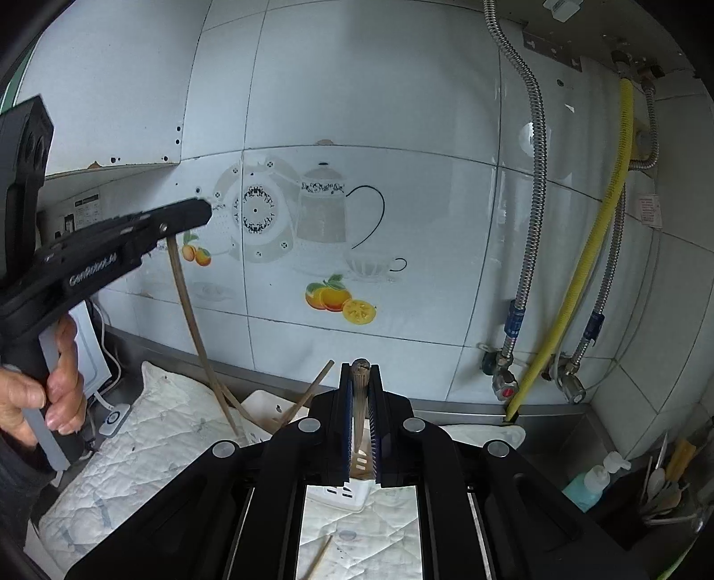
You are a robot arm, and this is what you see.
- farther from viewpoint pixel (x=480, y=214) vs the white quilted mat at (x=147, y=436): white quilted mat at (x=147, y=436)
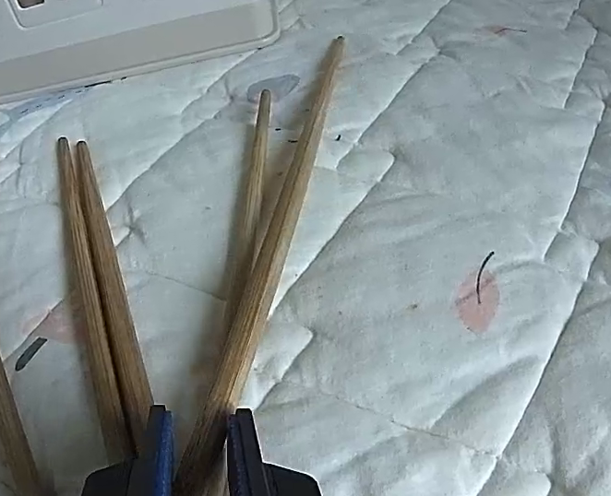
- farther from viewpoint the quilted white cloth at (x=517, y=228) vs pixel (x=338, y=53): pixel (x=338, y=53)
